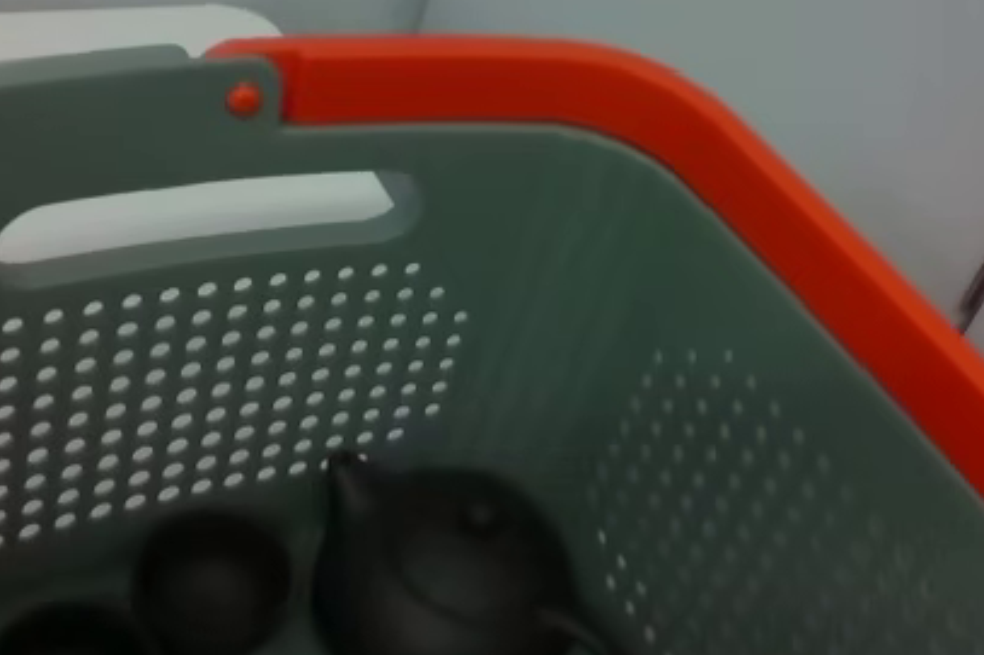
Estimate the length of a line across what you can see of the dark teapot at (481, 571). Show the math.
Physical size ≈ 7.9 cm
Opposite edges: (315, 571), (571, 571)
Size in the image = 571 - 315 = 256 px
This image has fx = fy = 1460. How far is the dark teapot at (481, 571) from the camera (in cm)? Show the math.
Distance = focal length * physical size / size in the image = 1460 * 7.9 / 256 = 45.1 cm
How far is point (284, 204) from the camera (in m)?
0.612
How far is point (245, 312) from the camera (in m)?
0.414
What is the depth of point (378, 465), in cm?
48.1
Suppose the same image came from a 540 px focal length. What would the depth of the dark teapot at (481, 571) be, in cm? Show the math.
Distance = focal length * physical size / size in the image = 540 * 7.9 / 256 = 16.7 cm
